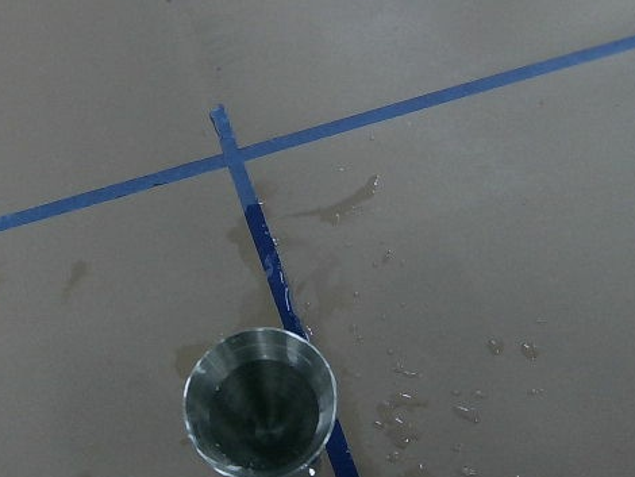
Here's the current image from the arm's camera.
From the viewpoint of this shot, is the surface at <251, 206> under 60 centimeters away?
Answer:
Yes.
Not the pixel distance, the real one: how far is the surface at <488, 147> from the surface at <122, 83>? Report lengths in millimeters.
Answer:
237 millimeters.
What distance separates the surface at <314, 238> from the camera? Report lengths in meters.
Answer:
0.354 meters.
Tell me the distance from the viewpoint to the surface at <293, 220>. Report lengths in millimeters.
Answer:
360 millimeters.
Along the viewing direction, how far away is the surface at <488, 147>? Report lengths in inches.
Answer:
15.1 inches.
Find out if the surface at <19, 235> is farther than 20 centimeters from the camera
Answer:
Yes.
